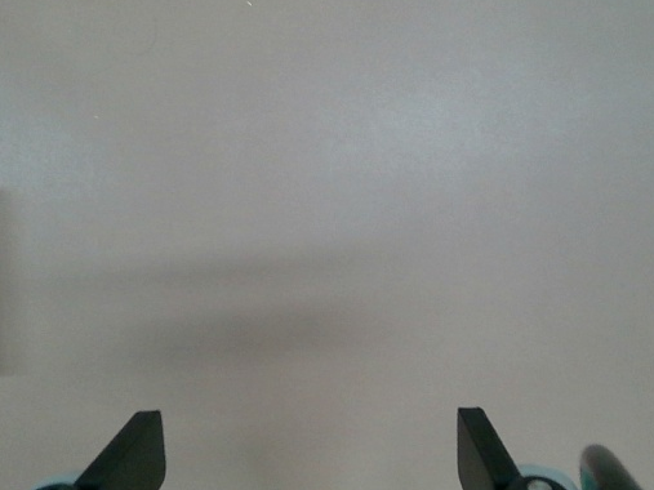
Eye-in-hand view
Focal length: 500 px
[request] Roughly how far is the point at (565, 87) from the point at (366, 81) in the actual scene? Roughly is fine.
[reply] 10in
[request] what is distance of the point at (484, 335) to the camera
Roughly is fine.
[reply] 25in
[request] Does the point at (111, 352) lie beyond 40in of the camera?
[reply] no
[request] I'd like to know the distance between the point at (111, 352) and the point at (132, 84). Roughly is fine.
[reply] 14in
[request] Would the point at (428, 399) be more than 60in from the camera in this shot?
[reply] no
